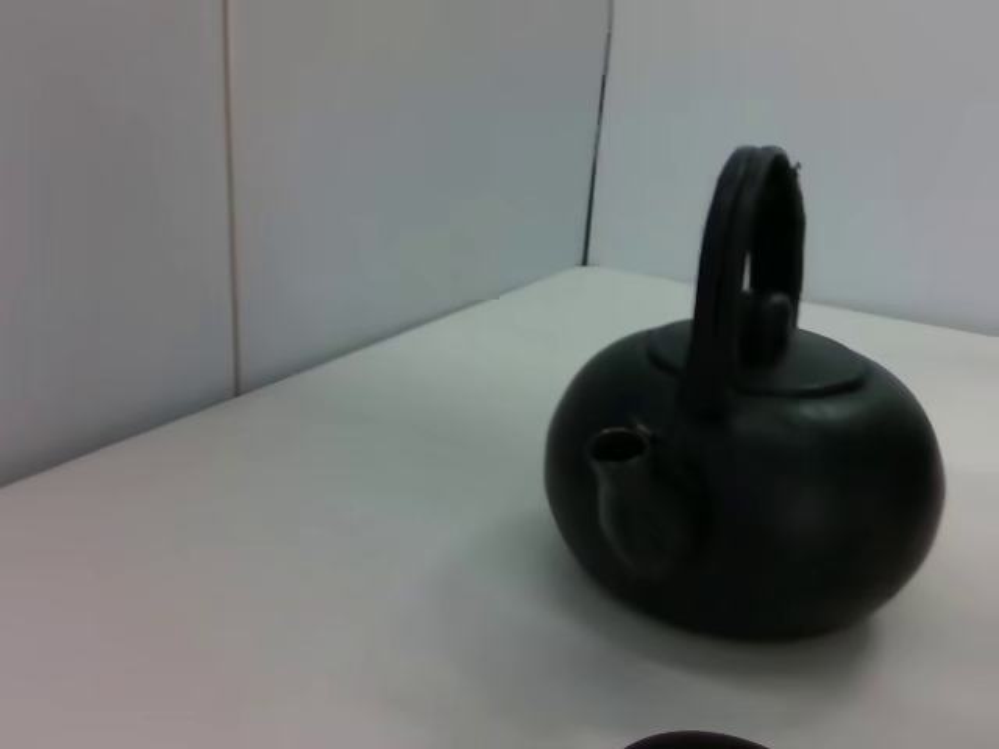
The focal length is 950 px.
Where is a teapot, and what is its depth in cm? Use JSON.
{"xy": [743, 475], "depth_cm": 28.0}
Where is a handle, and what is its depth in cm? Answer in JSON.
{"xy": [771, 225], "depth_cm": 34.4}
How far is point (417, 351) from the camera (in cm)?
58.6
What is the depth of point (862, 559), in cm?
28.8
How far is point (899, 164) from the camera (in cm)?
69.8
